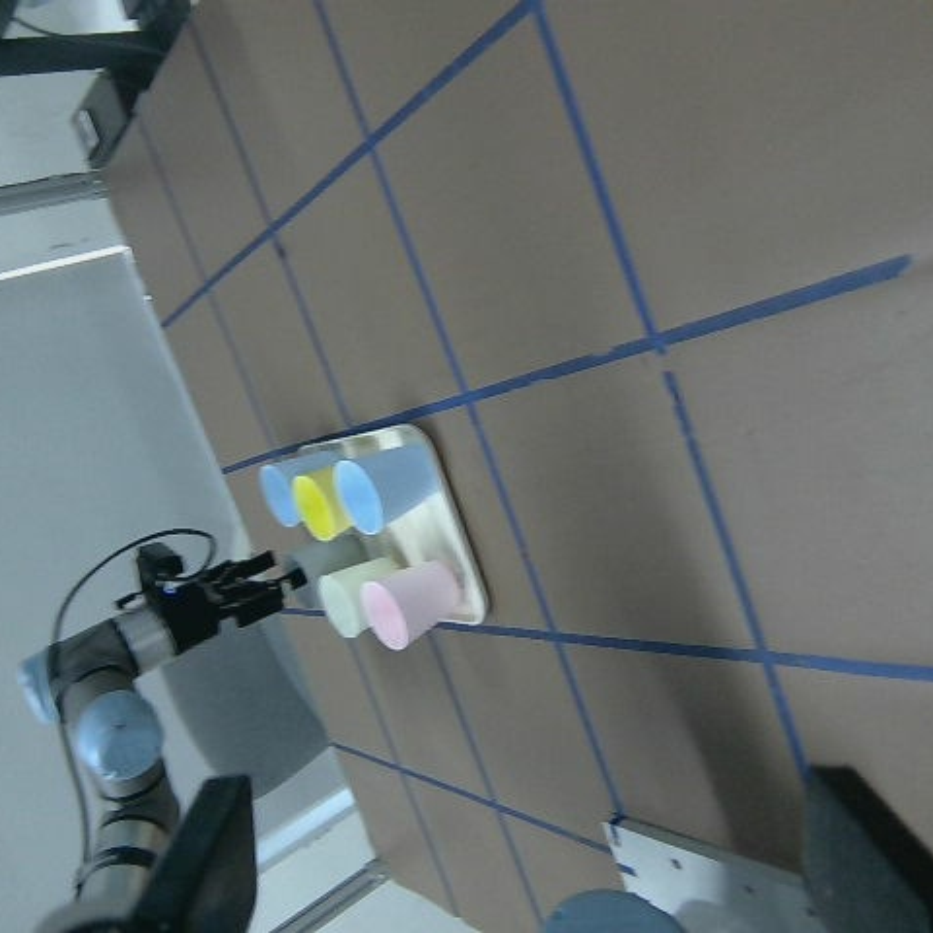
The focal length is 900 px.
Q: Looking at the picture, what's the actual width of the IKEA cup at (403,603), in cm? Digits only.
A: 6.8
